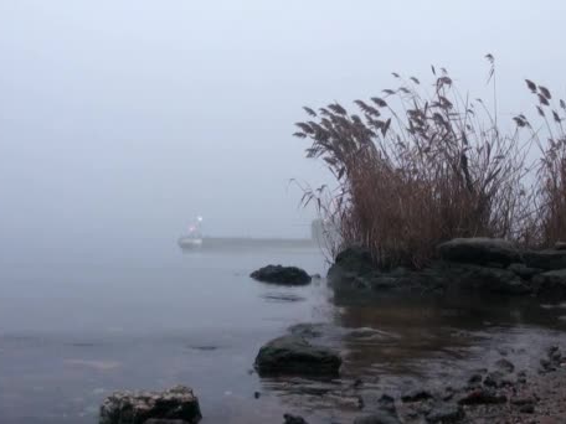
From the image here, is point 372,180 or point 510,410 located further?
point 372,180

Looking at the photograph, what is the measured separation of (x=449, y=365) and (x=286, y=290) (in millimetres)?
5008

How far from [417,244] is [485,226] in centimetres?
88

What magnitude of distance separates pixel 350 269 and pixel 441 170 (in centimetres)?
170

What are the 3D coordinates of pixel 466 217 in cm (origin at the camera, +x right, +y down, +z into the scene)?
(218, 7, 927)

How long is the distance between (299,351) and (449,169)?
5.51m

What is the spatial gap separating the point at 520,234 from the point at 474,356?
525 centimetres

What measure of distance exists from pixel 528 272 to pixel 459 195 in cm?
124

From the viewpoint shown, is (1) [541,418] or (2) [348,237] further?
(2) [348,237]

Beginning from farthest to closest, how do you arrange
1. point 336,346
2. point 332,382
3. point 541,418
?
point 336,346, point 332,382, point 541,418

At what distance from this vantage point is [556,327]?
19.1ft

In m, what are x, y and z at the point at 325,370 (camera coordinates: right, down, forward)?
(0.23, 0.84, 4.11)

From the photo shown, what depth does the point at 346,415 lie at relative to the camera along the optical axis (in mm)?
3286

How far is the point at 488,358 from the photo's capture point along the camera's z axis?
457 centimetres

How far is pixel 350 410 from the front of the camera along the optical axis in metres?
3.36

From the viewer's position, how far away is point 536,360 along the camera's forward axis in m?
4.51

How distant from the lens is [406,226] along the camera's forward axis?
30.3 ft

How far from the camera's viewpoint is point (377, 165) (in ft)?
32.0

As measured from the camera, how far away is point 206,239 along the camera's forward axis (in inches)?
1591

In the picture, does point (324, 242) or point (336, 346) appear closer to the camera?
point (336, 346)

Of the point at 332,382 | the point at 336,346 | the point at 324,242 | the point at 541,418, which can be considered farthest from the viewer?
the point at 324,242

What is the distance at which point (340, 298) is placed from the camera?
26.3ft

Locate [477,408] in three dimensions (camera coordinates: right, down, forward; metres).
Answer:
(0.84, 0.85, 3.35)
